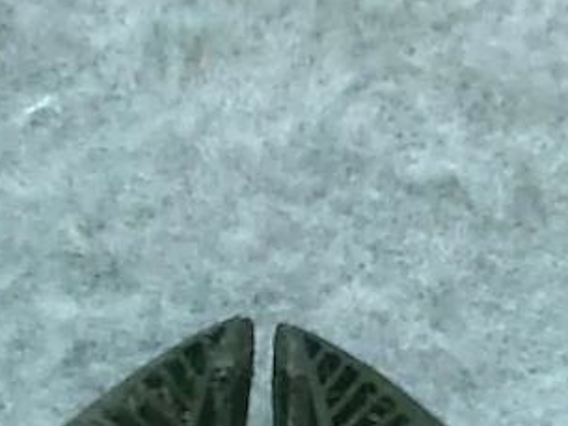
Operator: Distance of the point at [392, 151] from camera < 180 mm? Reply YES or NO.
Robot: YES
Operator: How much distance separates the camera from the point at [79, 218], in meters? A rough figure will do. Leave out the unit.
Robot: 0.14
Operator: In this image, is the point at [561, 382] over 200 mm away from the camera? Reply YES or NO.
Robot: NO
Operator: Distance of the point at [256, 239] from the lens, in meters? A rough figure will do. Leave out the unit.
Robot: 0.13
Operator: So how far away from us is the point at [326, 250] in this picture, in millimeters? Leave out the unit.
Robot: 132
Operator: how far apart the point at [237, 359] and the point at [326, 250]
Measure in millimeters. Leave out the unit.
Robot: 27
